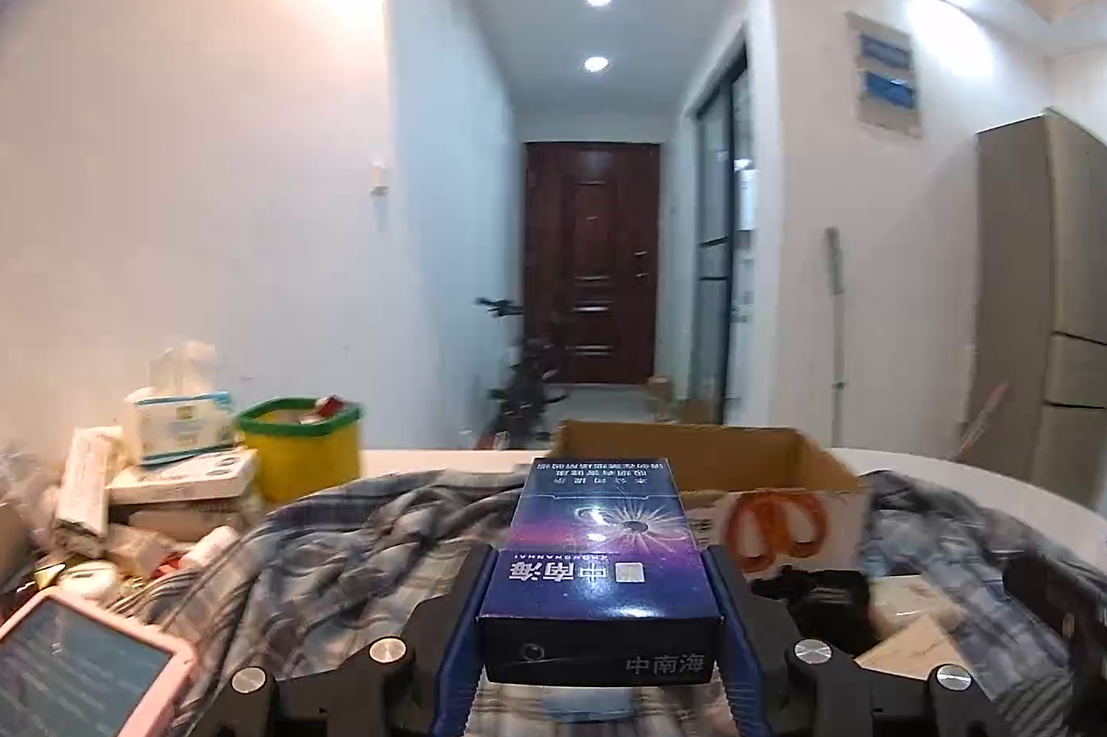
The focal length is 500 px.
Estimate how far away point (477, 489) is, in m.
0.434
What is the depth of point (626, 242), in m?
4.017
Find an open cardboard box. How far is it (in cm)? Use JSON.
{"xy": [712, 474], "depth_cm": 40.8}
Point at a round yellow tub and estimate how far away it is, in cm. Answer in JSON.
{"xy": [301, 449], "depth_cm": 41.6}
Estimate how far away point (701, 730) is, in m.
0.209
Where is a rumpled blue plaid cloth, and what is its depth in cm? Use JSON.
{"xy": [360, 544], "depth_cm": 33.5}
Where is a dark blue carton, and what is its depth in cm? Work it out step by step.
Pixel: (598, 569)
Opposite edges: (493, 572), (707, 573)
Size in pixels = √((707 − 493)² + (573 − 572)²) = 214 px
Physical size ≈ 4.7 cm
Distance from the camera = focal length × physical size / size in pixels = 500 × 4.7 / 214 = 11.0 cm
